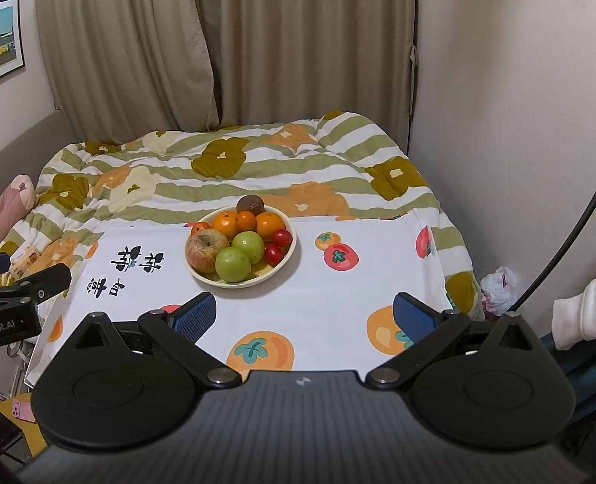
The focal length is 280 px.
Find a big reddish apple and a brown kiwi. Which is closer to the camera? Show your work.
Big reddish apple: pixel (207, 249), depth ≈ 40.5 cm
Brown kiwi: pixel (250, 204), depth ≈ 47.6 cm
Compare the depths: 40.5 < 47.6
Answer: big reddish apple
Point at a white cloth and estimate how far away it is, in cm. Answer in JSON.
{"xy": [335, 298], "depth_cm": 40.9}
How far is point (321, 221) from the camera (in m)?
0.556
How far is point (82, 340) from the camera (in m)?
0.062
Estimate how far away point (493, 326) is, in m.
0.072
